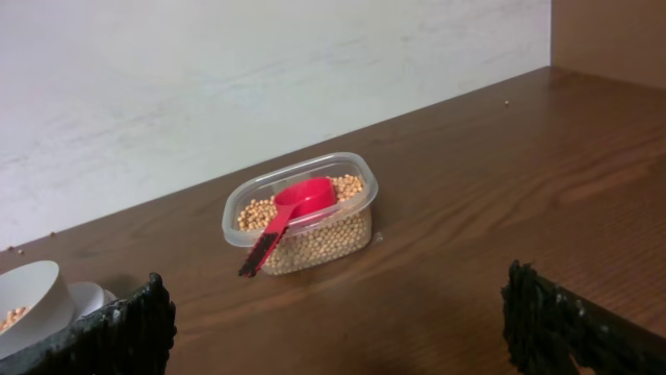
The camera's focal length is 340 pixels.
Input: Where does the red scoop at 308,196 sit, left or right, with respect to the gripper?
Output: Left
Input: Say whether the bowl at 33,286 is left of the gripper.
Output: Yes
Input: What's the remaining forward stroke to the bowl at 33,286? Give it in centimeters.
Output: 19.4 centimeters
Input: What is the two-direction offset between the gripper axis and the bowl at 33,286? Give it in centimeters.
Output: 30.4 centimeters left, 16.5 centimeters down
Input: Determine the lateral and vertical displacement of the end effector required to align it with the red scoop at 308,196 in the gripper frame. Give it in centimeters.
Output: 2.3 centimeters left, 7.8 centimeters down
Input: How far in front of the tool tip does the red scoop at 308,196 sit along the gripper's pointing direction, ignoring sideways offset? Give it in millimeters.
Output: 231 millimeters
